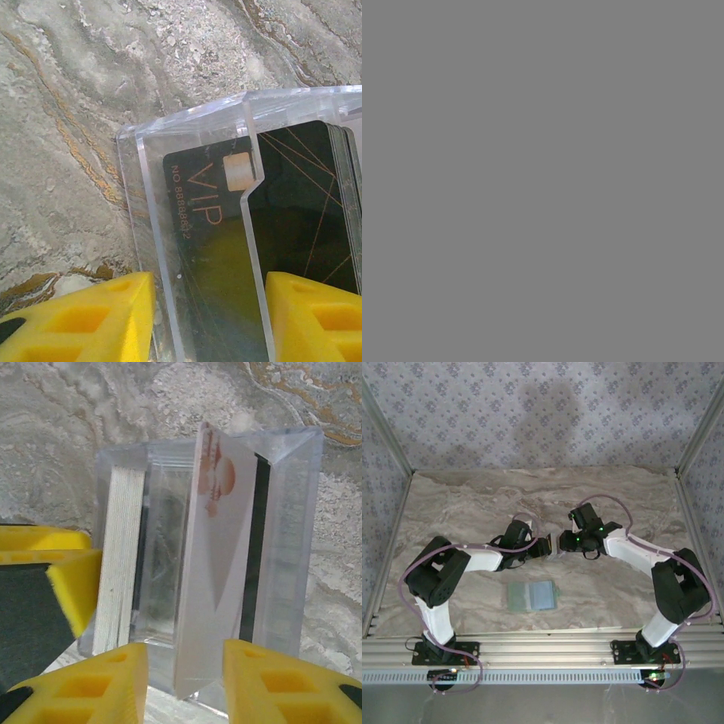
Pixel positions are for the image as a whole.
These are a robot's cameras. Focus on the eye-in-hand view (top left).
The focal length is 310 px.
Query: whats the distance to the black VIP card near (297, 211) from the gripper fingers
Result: Looks like 3.5 cm.
